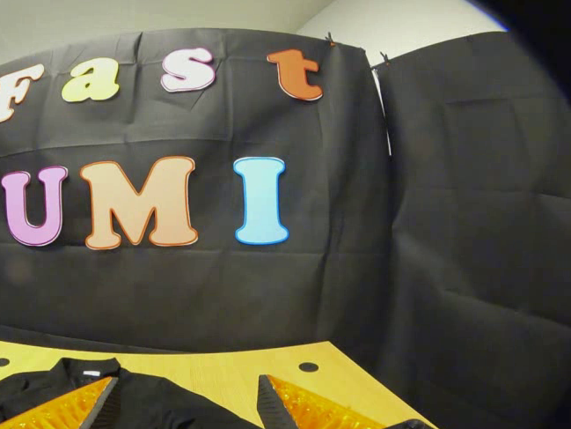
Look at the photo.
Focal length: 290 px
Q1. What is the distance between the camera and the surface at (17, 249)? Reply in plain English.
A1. The depth is 61.6cm.

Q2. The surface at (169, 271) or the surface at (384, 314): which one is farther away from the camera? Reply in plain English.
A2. My answer is the surface at (384, 314).

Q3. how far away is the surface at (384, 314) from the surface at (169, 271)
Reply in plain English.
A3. 76.5cm or so.

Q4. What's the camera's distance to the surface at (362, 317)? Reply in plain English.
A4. It's about 93.1cm away.

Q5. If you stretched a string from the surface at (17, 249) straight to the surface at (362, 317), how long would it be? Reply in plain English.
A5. I get 119.4cm.

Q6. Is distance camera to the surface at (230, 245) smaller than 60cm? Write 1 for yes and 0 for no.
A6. 0

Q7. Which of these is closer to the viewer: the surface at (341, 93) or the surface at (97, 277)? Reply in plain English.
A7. I'd say the surface at (97, 277).

